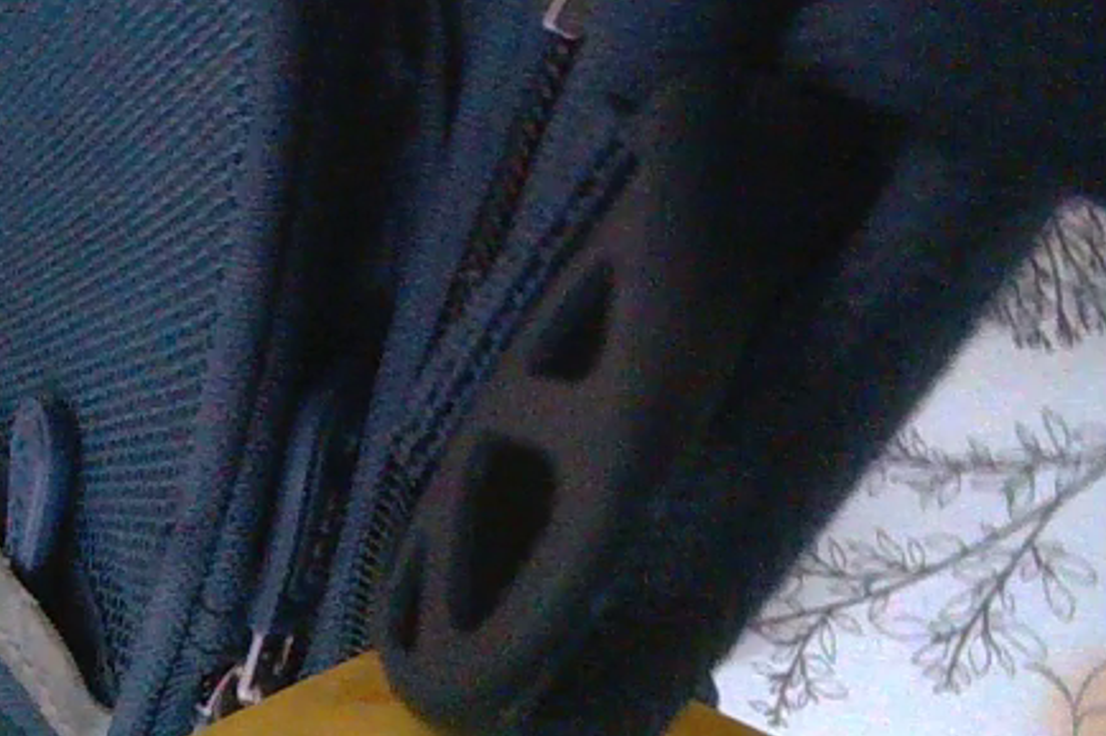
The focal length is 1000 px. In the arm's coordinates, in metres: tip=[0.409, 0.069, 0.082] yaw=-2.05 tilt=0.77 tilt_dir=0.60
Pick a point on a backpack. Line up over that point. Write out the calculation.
Backpack: pixel (172, 255)
Spot straight below the gripper: (505, 660)
Gap right in the image ≈ -0.054 m
Gap up in the image ≈ 0.039 m
Image right, in the arm's axes = (cos(yaw), sin(yaw)) = (cos(-2.05), sin(-2.05)) = (-0.461, -0.887)
Image up, in the arm's axes = (-sin(yaw), cos(yaw)) = (0.887, -0.461)
Move = gap right · image right + gap up · image up = -0.054 · (-0.461, -0.887) + 0.039 · (0.887, -0.461) = (0.059, 0.030) m
Target = tip + move = (0.409, 0.069) + (0.059, 0.030) = (0.468, 0.099) m
Length of the move = √(0.059² + 0.030²) = 0.066 m
Lined up to begin with (within 0.02 m)? 0.066 ≥ 0.02, so no
